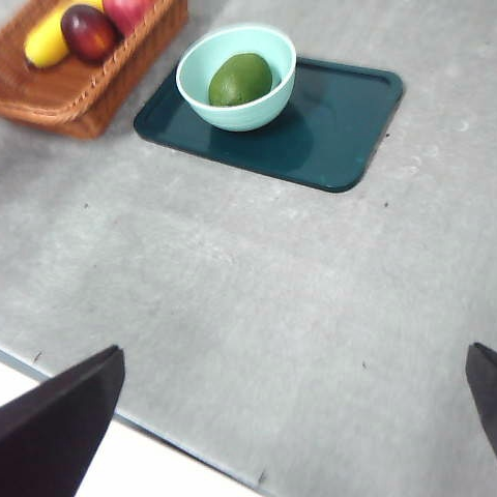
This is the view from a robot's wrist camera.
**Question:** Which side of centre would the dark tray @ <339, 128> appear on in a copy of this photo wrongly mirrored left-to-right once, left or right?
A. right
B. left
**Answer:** B

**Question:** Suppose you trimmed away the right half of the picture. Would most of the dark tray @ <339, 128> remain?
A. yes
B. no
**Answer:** B

